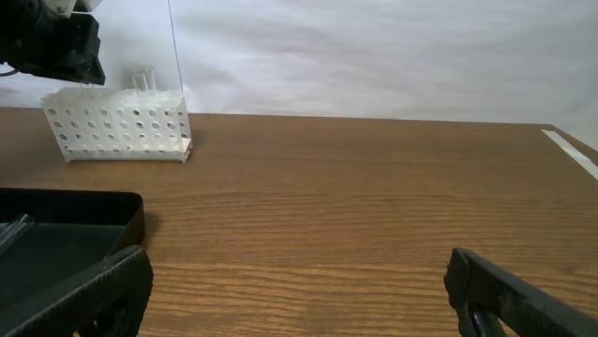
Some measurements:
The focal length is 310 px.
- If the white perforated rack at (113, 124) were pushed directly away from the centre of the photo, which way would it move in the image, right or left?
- left
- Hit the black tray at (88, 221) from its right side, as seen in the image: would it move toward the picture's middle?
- no
